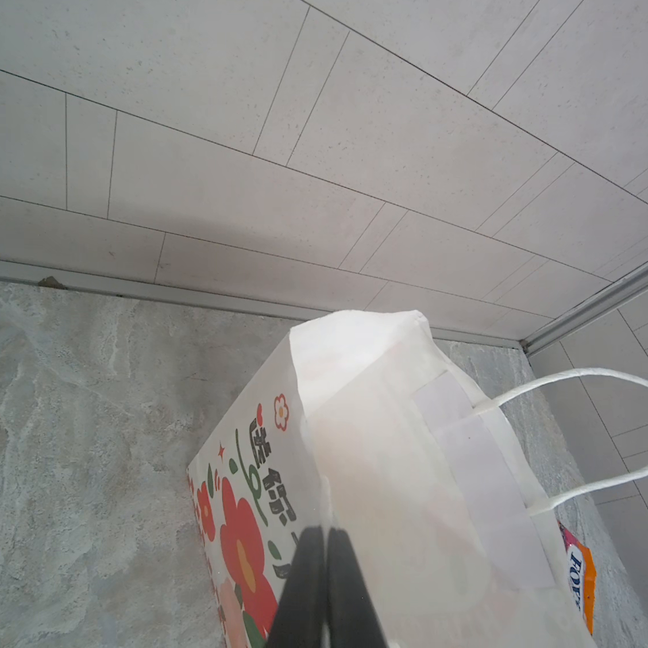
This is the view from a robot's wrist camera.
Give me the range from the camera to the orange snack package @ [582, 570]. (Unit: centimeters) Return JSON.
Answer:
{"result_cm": 56.7}
